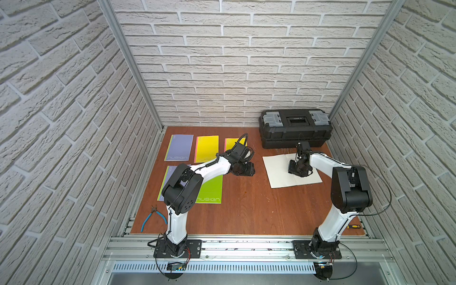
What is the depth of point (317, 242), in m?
0.67
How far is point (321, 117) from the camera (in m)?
1.04
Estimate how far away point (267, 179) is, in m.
0.98
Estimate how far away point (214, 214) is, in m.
0.85
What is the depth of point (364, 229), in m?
0.84
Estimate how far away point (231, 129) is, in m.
1.23
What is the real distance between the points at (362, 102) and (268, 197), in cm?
70.4
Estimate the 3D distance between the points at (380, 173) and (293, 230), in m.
0.48
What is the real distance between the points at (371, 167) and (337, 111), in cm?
42.8
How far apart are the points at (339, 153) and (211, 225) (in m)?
0.90
